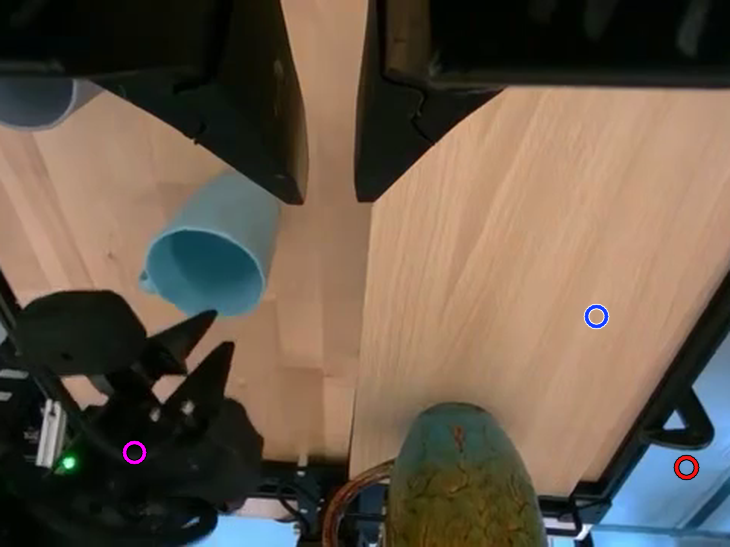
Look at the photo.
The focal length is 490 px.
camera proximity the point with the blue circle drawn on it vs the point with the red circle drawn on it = The point with the blue circle drawn on it
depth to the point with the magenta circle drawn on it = 0.268 metres
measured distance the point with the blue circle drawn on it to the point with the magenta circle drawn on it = 0.279 metres
